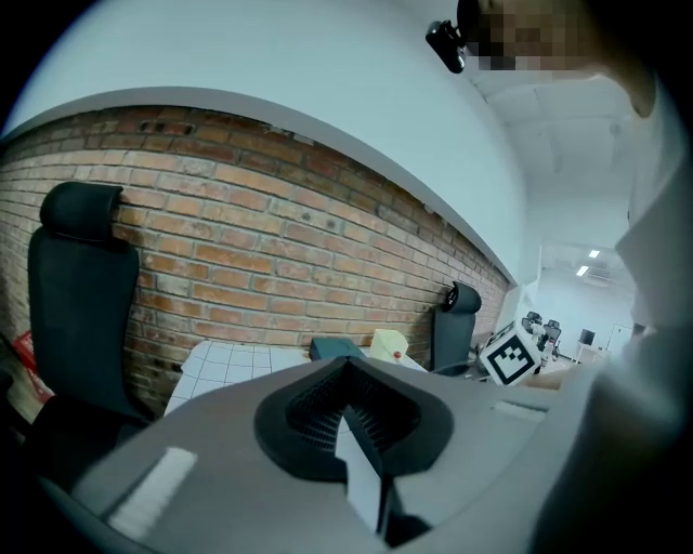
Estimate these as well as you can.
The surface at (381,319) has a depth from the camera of sixty-nine centimetres.
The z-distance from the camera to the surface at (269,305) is forty-eight centimetres.
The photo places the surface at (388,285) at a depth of sixty-seven centimetres.
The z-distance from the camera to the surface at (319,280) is fifty-four centimetres.
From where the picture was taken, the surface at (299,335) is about fifty-five centimetres away.
